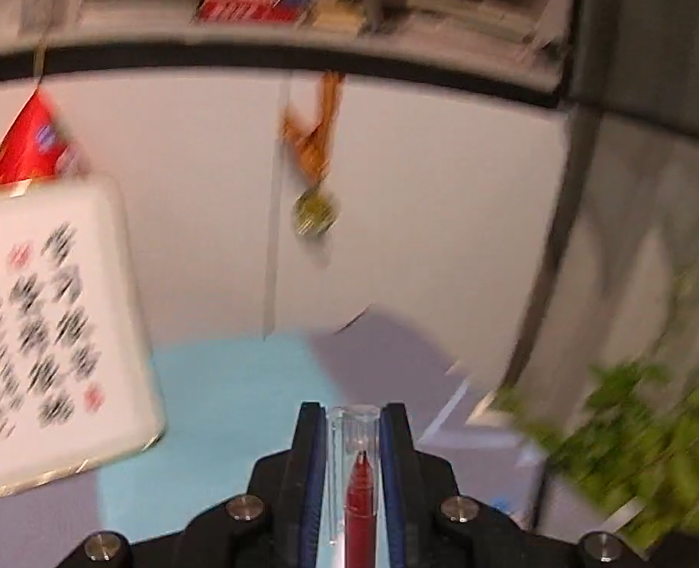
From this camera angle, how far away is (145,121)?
559 millimetres

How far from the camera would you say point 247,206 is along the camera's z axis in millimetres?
665

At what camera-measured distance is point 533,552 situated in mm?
67

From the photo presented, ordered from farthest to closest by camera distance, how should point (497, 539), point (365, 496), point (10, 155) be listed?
point (10, 155), point (365, 496), point (497, 539)

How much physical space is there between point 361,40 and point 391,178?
22.0 centimetres

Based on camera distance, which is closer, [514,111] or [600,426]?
[600,426]

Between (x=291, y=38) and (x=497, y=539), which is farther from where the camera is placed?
(x=291, y=38)

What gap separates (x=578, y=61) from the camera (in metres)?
0.717

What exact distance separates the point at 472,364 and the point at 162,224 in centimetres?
68.4

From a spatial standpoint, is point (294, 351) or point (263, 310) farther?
point (263, 310)

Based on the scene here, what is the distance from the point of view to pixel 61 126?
51.1 cm

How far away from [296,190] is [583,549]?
0.655m

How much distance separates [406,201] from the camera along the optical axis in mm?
748

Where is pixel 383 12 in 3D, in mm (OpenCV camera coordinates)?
(62, -520, 787)

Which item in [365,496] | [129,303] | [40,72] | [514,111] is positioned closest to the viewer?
[365,496]

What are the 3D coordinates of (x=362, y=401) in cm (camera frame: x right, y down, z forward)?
(1.3, 12.2, 47.8)

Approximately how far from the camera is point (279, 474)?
0.091 metres

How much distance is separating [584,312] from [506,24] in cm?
61.3

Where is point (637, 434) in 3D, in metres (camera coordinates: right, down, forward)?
(0.380, 0.195, 0.511)

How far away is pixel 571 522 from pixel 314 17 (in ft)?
2.376

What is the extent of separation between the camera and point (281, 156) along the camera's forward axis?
0.650 m

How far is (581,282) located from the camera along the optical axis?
2.981 feet

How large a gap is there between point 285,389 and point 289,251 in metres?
0.290
